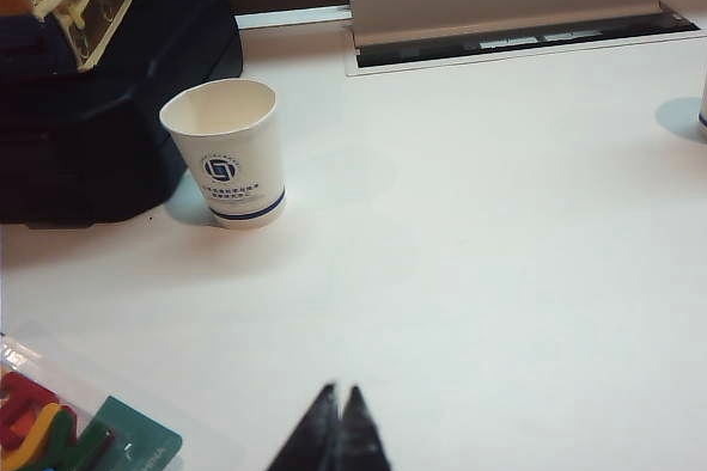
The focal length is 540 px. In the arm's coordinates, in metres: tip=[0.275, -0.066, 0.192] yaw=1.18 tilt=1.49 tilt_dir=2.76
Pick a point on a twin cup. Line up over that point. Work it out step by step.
Twin cup: pixel (227, 153)
Going straight down, the gripper lands: below the picture
Error right in the picture ≈ -0.101 m
Error up in the picture ≈ 0.232 m
Picture right, in the arm's axes = (cos(yaw), sin(yaw)) = (cos(1.18), sin(1.18)) = (0.381, 0.925)
Picture up, in the arm's axes = (-sin(yaw), cos(yaw)) = (-0.925, 0.381)
Move = error right × picture right + error up × picture up = -0.101 × (0.381, 0.925) + 0.232 × (-0.925, 0.381) = (-0.253, -0.005) m
New position = tip + move = (0.275, -0.066) + (-0.253, -0.005) = (0.022, -0.071) m
Length of the move = √((-0.253)² + (-0.005)²) = 0.253 m
Lined up already (within 0.02 m)? 0.253 ≥ 0.02, so no
